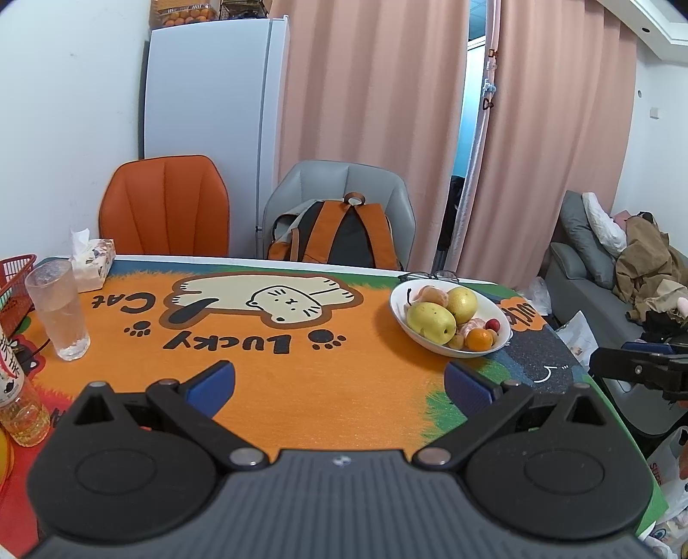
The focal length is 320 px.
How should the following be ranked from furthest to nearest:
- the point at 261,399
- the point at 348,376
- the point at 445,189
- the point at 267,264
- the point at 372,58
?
the point at 445,189, the point at 372,58, the point at 267,264, the point at 348,376, the point at 261,399

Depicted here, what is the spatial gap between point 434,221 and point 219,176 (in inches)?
46.88

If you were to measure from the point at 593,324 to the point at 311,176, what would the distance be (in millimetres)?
1712

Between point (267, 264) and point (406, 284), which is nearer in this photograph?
point (406, 284)

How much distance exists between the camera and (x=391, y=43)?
125.8 cm

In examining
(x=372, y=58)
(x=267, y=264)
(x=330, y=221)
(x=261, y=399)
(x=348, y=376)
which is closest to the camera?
(x=261, y=399)

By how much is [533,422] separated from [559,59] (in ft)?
7.373

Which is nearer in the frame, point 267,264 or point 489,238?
point 267,264

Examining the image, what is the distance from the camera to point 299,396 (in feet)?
1.172

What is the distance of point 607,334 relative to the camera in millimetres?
1292

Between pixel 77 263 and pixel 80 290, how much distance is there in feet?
0.166

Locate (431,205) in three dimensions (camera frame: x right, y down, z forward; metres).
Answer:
(0.503, -0.453, 1.698)

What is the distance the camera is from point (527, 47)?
1207mm

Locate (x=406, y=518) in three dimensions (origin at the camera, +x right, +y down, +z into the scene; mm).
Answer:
(11, 39, 43)

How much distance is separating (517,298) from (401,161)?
1.161 m

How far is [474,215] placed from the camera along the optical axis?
67.81 inches

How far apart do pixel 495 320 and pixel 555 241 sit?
193.5 cm

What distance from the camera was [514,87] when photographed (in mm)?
1336

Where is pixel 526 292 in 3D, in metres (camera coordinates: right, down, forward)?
(1.311, 0.039, 1.990)

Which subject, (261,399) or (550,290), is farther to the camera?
(550,290)

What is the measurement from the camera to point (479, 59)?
4.408 ft

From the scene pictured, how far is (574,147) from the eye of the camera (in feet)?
5.096

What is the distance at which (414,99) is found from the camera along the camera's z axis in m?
1.410
